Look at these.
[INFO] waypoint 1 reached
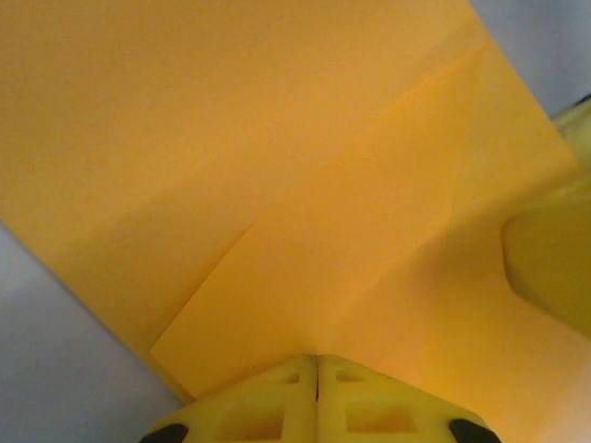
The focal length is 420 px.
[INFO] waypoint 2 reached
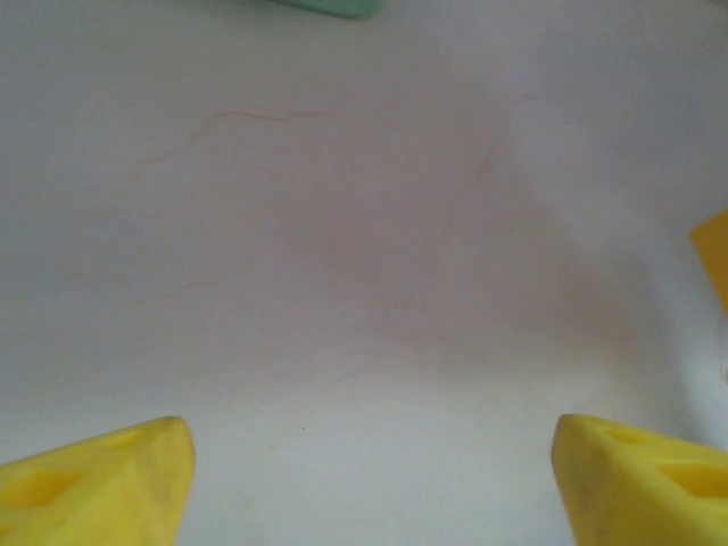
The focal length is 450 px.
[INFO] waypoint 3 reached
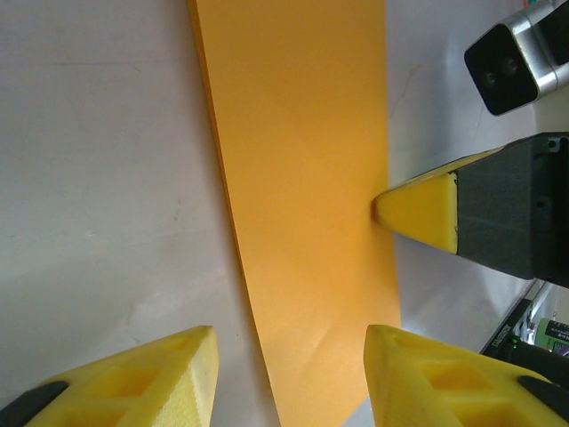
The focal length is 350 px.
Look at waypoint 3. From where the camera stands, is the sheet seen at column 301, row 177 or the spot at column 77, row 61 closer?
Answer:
spot at column 77, row 61
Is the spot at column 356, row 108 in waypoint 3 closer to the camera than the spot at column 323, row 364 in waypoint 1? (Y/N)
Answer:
N.
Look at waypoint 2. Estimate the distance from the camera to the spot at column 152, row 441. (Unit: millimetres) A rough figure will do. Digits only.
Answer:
79
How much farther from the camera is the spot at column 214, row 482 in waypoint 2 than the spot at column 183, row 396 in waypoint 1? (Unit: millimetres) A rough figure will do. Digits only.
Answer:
120
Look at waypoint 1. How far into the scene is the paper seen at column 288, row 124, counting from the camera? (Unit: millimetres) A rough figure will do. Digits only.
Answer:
82
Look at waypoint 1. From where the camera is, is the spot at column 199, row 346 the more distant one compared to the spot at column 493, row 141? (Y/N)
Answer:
N.
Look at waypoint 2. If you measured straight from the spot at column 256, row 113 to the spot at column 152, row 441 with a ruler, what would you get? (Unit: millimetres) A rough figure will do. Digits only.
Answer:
230
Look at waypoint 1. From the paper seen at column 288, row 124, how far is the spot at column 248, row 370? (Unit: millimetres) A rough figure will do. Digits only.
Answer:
50
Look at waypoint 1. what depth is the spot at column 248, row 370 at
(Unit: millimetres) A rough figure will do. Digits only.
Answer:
87
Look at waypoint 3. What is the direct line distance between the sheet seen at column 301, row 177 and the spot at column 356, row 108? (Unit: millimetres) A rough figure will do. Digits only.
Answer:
45
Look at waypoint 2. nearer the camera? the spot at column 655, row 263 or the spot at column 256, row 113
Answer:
spot at column 256, row 113
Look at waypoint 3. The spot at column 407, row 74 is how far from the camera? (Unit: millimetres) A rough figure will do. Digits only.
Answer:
183
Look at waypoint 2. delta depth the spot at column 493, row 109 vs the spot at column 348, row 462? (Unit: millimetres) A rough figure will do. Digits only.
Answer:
128
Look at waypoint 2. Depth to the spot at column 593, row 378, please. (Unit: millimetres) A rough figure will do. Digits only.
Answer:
306
